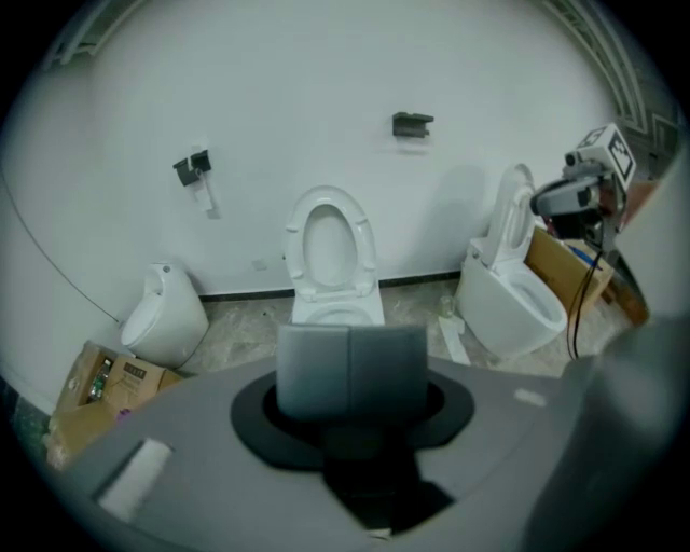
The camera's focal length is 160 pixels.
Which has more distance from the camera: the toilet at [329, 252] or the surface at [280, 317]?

the surface at [280, 317]

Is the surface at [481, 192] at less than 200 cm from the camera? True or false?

true

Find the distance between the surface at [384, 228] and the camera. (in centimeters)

92.6 cm

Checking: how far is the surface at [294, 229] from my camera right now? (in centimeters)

55.1 cm

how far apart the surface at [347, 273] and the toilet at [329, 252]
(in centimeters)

11.1 cm

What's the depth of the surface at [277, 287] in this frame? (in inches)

46.0 in

